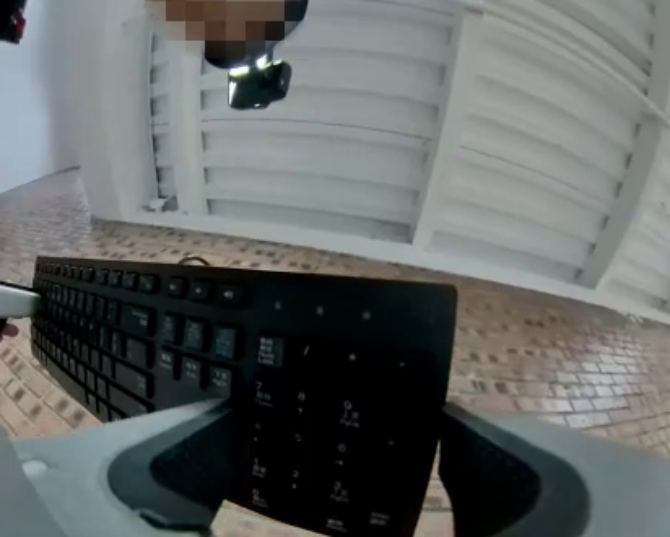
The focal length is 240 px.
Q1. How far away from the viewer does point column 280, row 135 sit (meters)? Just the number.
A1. 1.403

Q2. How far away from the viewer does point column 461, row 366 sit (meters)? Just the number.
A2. 0.662

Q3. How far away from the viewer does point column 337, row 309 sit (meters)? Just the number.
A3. 0.095

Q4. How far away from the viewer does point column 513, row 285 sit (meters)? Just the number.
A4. 1.156

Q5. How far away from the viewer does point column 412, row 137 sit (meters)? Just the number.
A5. 1.306

